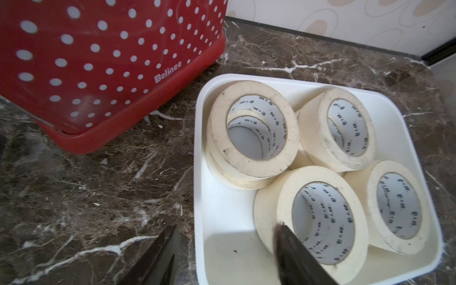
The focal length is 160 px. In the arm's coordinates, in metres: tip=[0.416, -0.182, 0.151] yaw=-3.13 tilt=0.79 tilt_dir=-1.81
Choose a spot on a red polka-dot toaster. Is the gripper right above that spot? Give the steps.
Red polka-dot toaster: pixel (98, 62)
Going straight down, the gripper lands at: (201, 210)
Error right in the image ~ -0.101 m
Error up in the image ~ 0.116 m
Image right, in the arm's axes = (cos(yaw), sin(yaw)) = (cos(-3.13), sin(-3.13)) = (-1.000, -0.012)
Image up, in the arm's axes = (-sin(yaw), cos(yaw)) = (0.012, -1.000)
Move = error right * image right + error up * image up = -0.101 * (-1.000, -0.012) + 0.116 * (0.012, -1.000) = (0.102, -0.115) m
New position = tip + move = (0.416, -0.182) + (0.102, -0.115) = (0.518, -0.297) m
Distance to move = sqrt(0.102**2 + (-0.115)**2) = 0.154 m
Lined up (within 0.02 m)? 0.154 >= 0.02, so no
